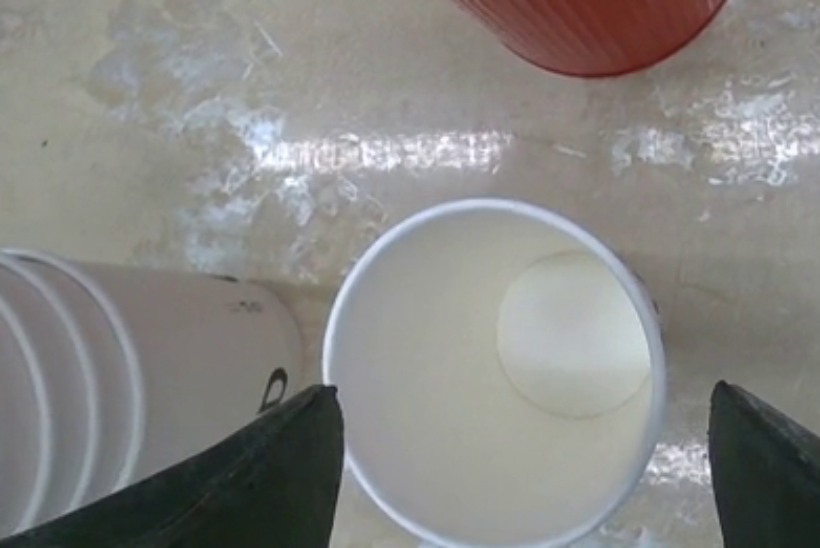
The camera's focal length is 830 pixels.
Please say if the cup at (493, 353) is on the left or right of the tool.
Answer:
Left
How far past the fingertips, in the pointing direction, is the cup at (493, 353)?
Answer:
Approx. 10.2 cm
